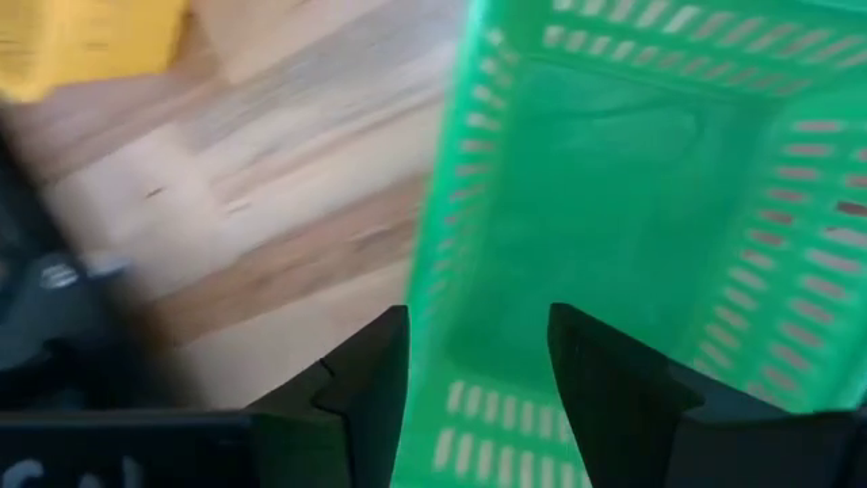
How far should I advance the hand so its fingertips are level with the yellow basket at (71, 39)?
3.6 cm
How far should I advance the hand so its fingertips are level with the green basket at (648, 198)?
5.9 cm
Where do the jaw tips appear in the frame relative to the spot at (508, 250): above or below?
Below
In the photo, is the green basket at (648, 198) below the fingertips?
No
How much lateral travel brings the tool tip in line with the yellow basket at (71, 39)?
Left by 11.2 cm
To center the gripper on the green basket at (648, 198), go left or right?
Right
